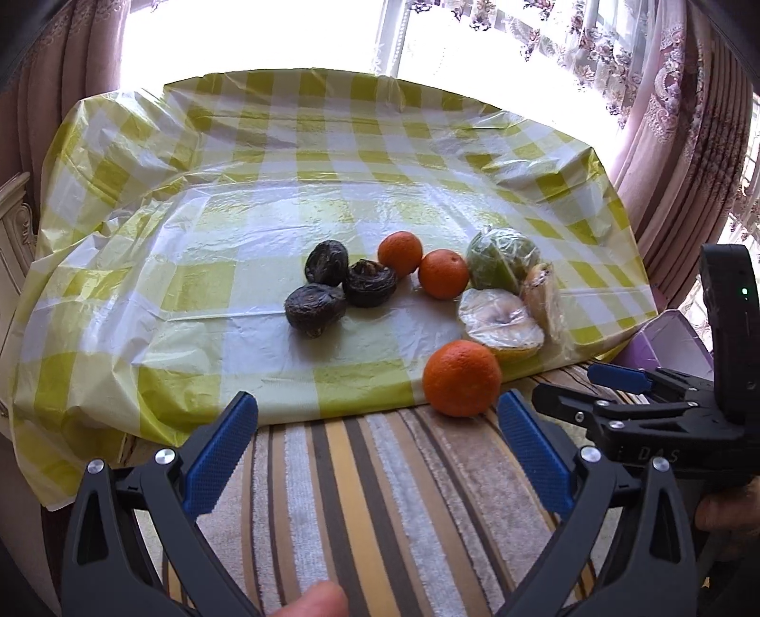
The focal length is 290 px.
Question: If this were one lens of a stereo pair, which would show the smaller disparity between left and right images: the large round orange at (463, 373) or the smaller orange at (399, 251)?
Answer: the smaller orange

Question: With fake shallow focus locked on the nearest part of the scene, which of the smaller orange at (399, 251) or the large round orange at (463, 373) would look softer?
Answer: the smaller orange

Question: If only the right half of the picture were kept, would the part of the yellow-and-white checked plastic cloth at (185, 206) be cropped out?
Answer: yes

